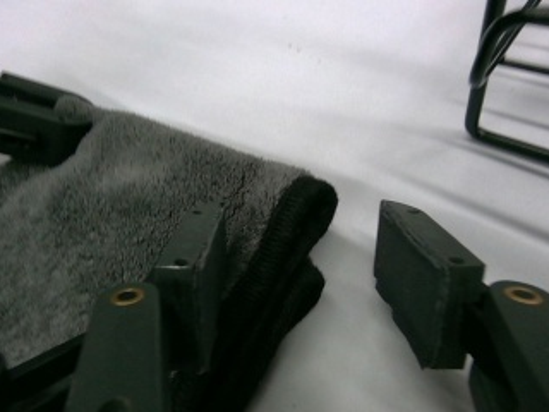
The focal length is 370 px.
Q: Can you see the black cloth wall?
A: No.
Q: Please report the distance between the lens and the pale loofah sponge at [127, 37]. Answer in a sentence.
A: I don't see the pale loofah sponge anywhere in the frame.
